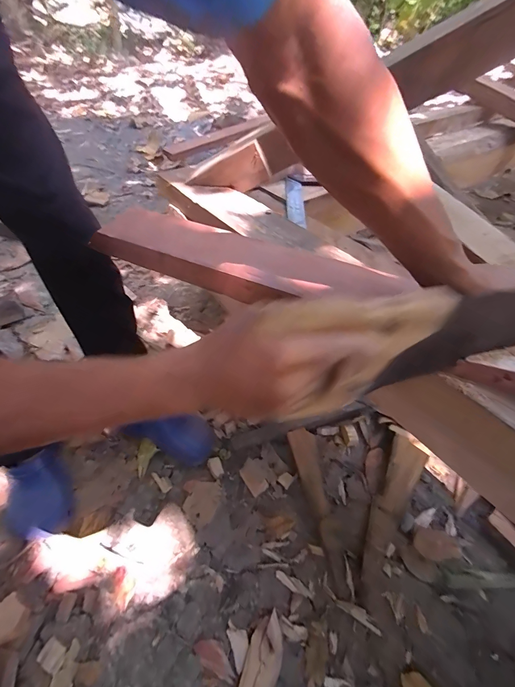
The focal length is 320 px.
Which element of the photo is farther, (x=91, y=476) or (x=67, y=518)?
(x=91, y=476)

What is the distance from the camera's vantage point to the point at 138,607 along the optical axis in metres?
0.549

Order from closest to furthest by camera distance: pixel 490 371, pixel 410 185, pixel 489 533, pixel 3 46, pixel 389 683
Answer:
pixel 410 185
pixel 490 371
pixel 3 46
pixel 389 683
pixel 489 533

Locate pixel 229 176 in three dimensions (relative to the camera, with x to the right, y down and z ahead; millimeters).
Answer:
(-57, -340, 641)

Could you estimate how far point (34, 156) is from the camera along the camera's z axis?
41.6cm

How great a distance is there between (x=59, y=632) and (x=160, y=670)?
18.0 centimetres

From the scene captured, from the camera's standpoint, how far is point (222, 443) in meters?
0.761

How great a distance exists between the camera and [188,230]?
45.0cm

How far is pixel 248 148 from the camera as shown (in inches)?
23.68

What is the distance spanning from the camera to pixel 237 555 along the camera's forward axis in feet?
1.928

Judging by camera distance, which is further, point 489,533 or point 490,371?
point 489,533

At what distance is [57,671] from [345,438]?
0.651 metres

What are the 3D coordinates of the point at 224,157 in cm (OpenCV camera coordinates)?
(-6.5, -37.1, 62.9)

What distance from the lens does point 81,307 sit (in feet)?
1.993

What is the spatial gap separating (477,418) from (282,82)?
331 mm

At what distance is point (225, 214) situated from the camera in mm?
572

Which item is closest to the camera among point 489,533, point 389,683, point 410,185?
point 410,185

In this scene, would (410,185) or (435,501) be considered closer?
(410,185)

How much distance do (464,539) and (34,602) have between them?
0.799 meters

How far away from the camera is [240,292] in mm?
395

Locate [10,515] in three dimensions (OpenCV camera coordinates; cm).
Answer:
(-47.2, 32.9, 60.3)

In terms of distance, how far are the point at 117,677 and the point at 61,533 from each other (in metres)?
0.255

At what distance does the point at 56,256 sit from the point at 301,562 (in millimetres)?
730
